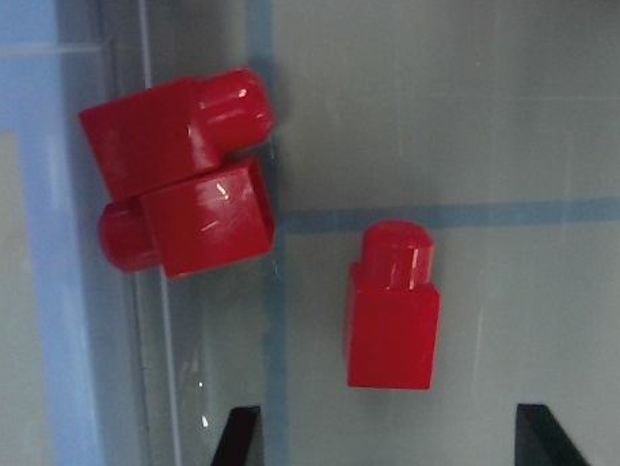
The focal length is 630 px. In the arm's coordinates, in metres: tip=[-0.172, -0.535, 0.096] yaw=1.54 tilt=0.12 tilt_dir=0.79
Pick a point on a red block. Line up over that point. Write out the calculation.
Red block: at (394, 299)
Spot straight below the gripper: (359, 338)
Offset right in the image ~ 0.013 m
Offset up in the image ~ 0.014 m
Image right, in the arm's axes = (cos(yaw), sin(yaw)) = (cos(1.54), sin(1.54)) = (0.031, 1.000)
Image up, in the arm's axes = (-sin(yaw), cos(yaw)) = (-1.000, 0.031)
Move = offset right * image right + offset up * image up = 0.013 * (0.031, 1.000) + 0.014 * (-1.000, 0.031) = (-0.014, 0.013) m
New position = tip + move = (-0.172, -0.535) + (-0.014, 0.013) = (-0.186, -0.522) m
Length of the move = sqrt((-0.014)**2 + 0.013**2) = 0.019 m
Lined up already (within 0.02 m)? 0.019 < 0.02, so yes
